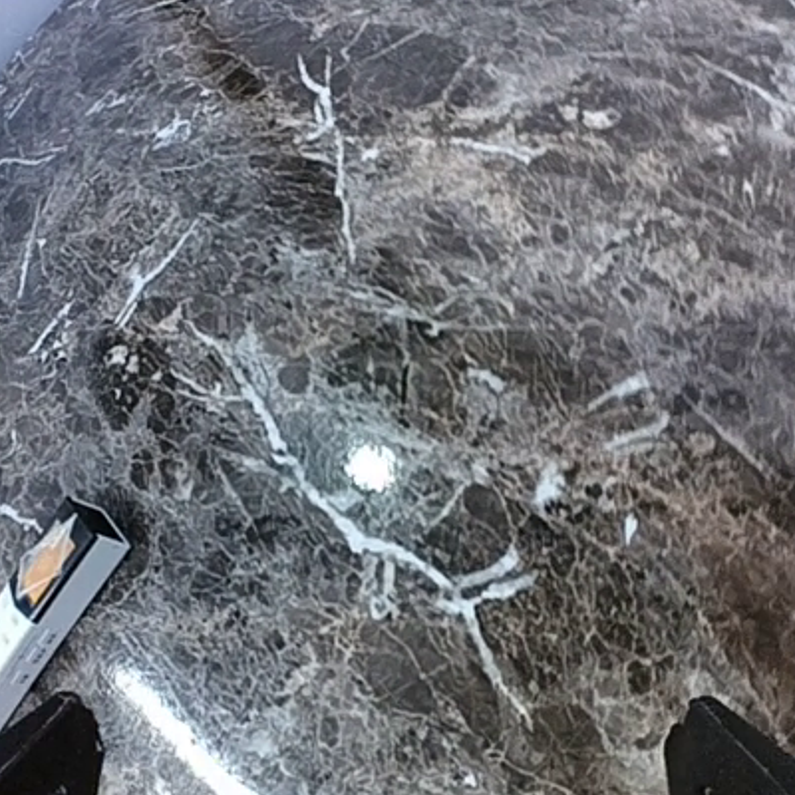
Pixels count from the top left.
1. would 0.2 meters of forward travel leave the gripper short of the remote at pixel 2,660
No.
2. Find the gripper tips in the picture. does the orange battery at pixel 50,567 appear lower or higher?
Higher.
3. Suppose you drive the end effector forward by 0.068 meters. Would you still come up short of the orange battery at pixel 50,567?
Yes.
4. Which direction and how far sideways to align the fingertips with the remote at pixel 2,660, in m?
0.168 meters left.
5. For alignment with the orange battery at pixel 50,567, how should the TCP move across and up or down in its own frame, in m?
0.143 meters left; 0.089 meters down.
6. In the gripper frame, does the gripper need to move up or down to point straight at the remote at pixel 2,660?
Down.
